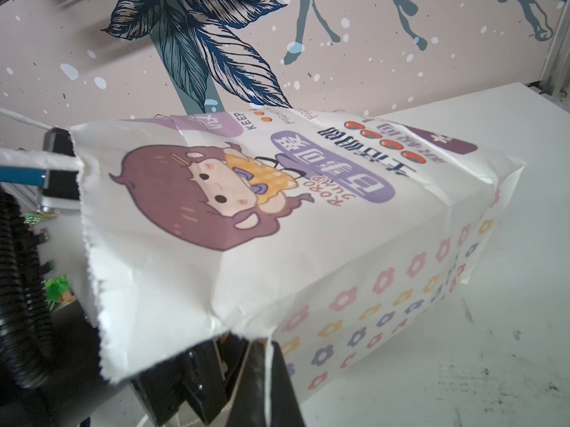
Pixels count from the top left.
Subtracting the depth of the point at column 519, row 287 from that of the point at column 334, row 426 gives -3.9 cm.
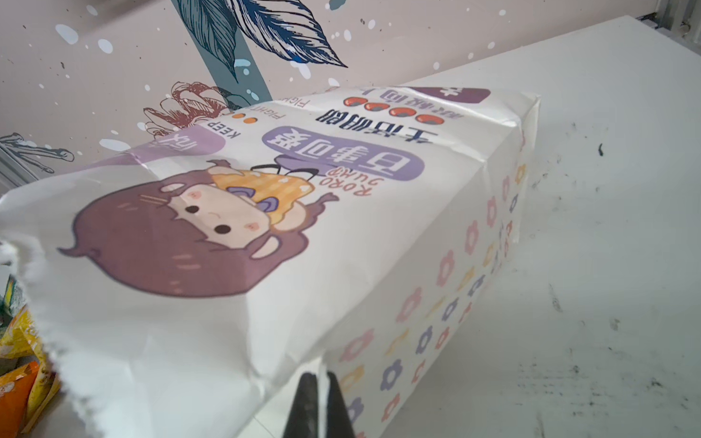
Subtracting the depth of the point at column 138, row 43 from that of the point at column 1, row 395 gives -21.0 cm.
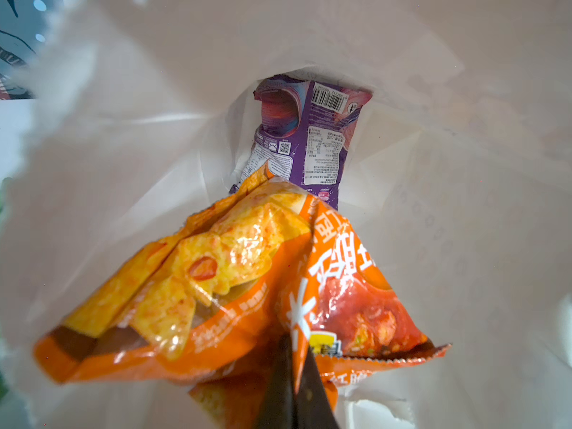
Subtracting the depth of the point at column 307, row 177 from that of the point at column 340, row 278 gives -19.0 cm.
